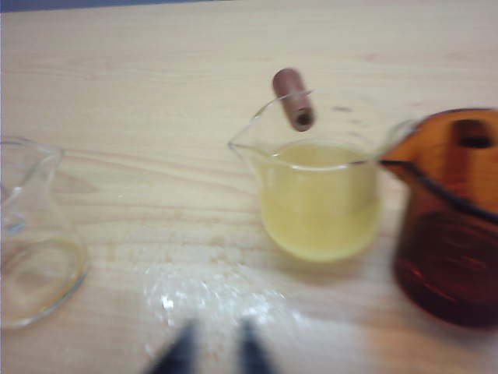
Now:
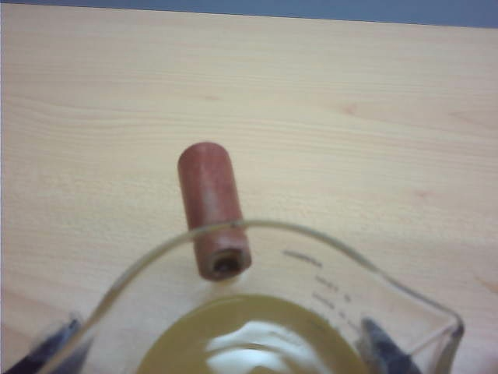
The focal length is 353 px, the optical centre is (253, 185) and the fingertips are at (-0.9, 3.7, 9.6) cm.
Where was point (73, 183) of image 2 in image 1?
[186, 113]
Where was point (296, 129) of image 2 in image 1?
[329, 74]
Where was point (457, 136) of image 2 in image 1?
[450, 68]
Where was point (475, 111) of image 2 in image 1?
[469, 51]
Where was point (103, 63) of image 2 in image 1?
[184, 43]
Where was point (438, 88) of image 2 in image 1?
[442, 37]
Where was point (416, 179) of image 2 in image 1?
[413, 96]
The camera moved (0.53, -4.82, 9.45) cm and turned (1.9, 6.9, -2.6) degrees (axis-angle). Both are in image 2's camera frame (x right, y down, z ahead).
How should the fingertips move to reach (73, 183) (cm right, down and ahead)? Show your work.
Match in image 1: (186, 113)
Lens distortion: small
Corrected for the turn = (186, 113) rotated by (-1.9, -6.9, 2.6) degrees = (145, 119)
Parallax in x = 145 - 73 = 72 px
Pixels from centre = 145 - 253 = -108 px
Depth = (focal length * move right - pixels from centre * move ahead) / parallax = (353 * 0.53 - (-108) * 9.45) / 72 = (187.09 - (-1020.6)) / 72 = 1207.69 / 72 = 16.8 cm
Right of the camera = (x - centre x) * depth / focal length = (73 - 253) * 16.8 / 353 = -8.6 cm
Down from the camera = (y - centre y) * depth / focal length = (183 - 185) * 16.8 / 353 = -0.1 cm
From the fingertips = (right, down, depth) - fingertips = (-8.6, -0.1, 16.8) - (-0.9, 3.7, 9.6) = (-7.7, -3.8, 7.2) cm
Is that point where the fingertips would close? no
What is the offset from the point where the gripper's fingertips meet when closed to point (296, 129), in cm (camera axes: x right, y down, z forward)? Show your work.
Match in image 1: (329, 74)
Lens distortion: small
Corrected for the turn = (329, 74) rotated by (-1.9, -6.9, 2.6) degrees = (289, 91)
Parallax in y = 91 - 129 = -38 px
Pixels from centre = 91 - 185 = -94 px
Depth = (focal length * move down - pixels from centre * move ahead) / parallax = (353 * (-4.82) - (-94) * 9.45) / (-38) = (-1701.46 - (-888.3)) / (-38) = -813.16 / (-38) = 21.4 cm
Right of the camera = (x - centre x) * depth / focal length = (296 - 253) * 21.4 / 353 = 2.6 cm
Down from the camera = (y - centre y) * depth / focal length = (129 - 185) * 21.4 / 353 = -3.4 cm
From the fingertips = (right, down, depth) - fingertips = (2.6, -3.4, 21.4) - (-0.9, 3.7, 9.6) = (3.5, -7.1, 11.8) cm
Is that point where the fingertips would close? no
